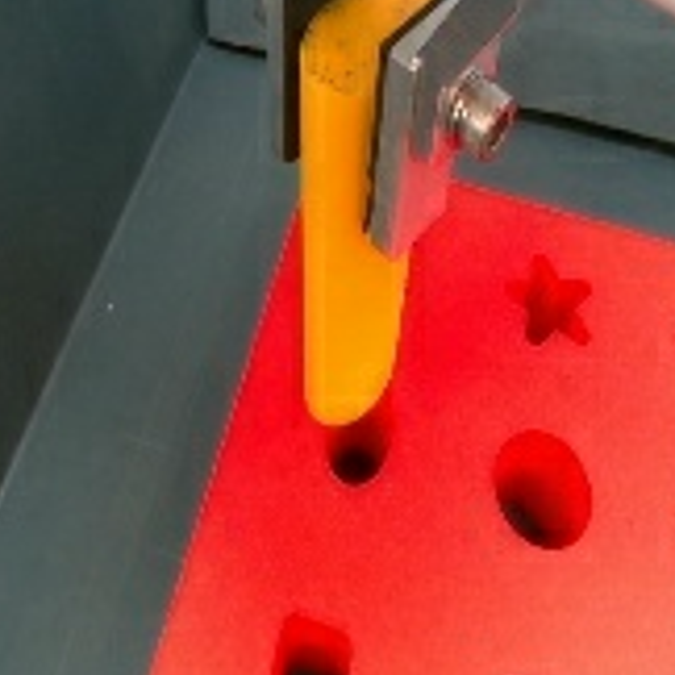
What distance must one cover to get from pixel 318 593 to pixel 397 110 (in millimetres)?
145

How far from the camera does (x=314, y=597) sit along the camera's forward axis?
8.75 inches

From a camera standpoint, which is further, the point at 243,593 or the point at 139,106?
the point at 139,106

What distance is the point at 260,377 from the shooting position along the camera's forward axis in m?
0.259

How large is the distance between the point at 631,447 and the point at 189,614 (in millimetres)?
168

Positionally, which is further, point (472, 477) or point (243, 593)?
point (472, 477)

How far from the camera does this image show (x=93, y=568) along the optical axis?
0.273m

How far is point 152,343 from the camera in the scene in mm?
323

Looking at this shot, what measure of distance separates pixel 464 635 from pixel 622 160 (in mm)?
259

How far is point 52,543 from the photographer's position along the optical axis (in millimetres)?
277

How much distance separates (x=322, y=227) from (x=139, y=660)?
0.177 m

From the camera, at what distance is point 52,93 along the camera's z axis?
305 millimetres

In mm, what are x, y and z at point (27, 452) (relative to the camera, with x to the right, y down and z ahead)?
(-142, 39, 295)

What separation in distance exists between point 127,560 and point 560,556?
0.567ft

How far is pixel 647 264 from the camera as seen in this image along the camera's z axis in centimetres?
28.9

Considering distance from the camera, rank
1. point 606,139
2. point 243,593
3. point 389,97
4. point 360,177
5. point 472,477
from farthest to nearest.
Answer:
1. point 606,139
2. point 472,477
3. point 243,593
4. point 360,177
5. point 389,97

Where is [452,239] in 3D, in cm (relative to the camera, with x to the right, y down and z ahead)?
(5.1, -3.3, 29.3)

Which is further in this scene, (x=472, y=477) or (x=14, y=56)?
(x=14, y=56)

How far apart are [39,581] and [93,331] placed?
96 mm

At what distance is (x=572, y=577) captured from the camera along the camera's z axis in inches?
9.01

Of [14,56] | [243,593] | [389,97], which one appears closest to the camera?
[389,97]

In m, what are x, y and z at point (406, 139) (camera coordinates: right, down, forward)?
(0.012, -0.026, 0.115)

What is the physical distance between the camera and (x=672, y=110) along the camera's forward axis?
38.2cm
